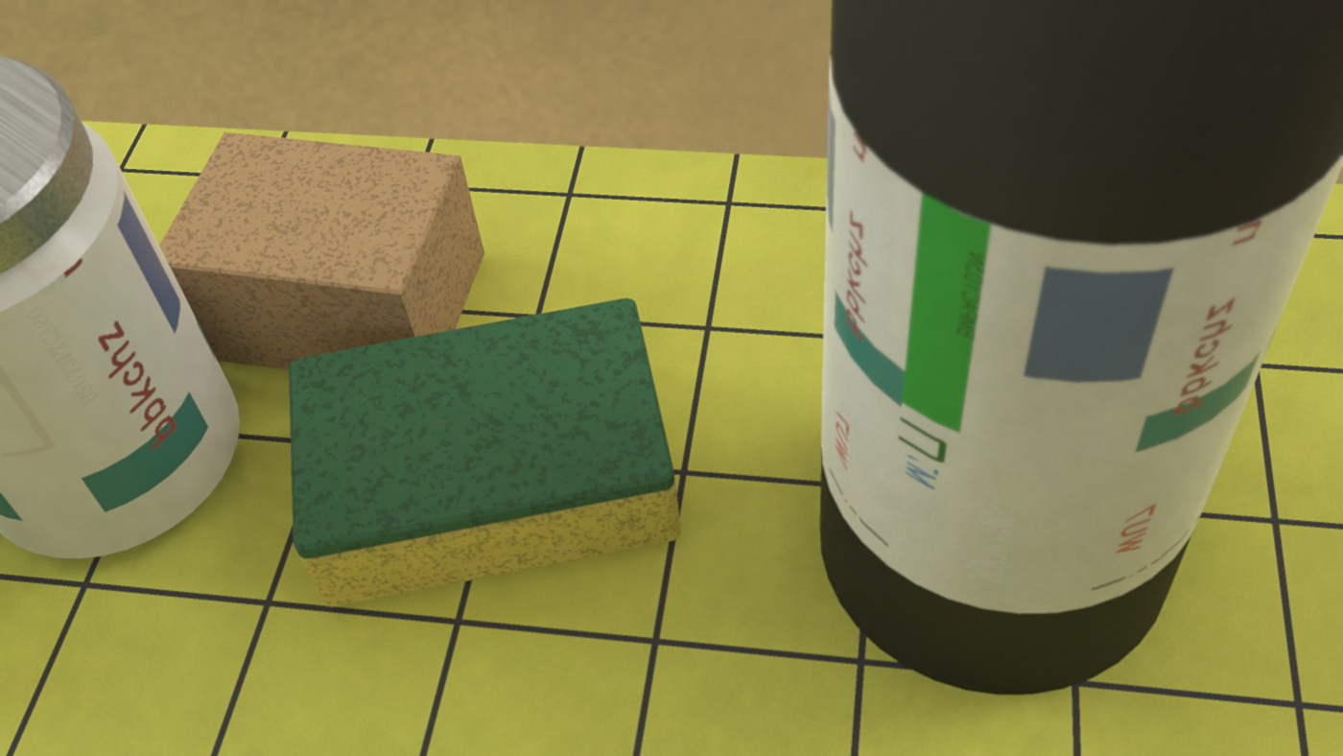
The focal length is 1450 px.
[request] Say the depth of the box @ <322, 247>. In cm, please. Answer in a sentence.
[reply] The range from the camera to the box @ <322, 247> is 39.0 cm.
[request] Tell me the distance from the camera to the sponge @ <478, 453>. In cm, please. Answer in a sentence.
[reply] The sponge @ <478, 453> appears at a camera distance of 35.9 cm.
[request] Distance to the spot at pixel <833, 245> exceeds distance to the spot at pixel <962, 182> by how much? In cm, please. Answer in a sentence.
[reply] From the viewpoint, the spot at pixel <833, 245> is farther than the spot at pixel <962, 182> by approximately 5.2 cm.
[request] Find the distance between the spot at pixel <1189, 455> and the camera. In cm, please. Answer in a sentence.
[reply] From the lens, the spot at pixel <1189, 455> is about 27.5 cm away.
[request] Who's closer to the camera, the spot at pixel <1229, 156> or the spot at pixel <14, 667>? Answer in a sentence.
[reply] Looking at the spot at pixel <1229, 156> and the spot at pixel <14, 667>, the camera sits closer to the spot at pixel <1229, 156>.
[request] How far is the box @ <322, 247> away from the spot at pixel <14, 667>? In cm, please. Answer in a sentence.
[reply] The Euclidean distance from the box @ <322, 247> to the spot at pixel <14, 667> measures 13.2 cm.
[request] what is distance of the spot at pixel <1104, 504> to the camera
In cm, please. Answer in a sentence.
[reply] The scene depth at the spot at pixel <1104, 504> is 27.8 cm.
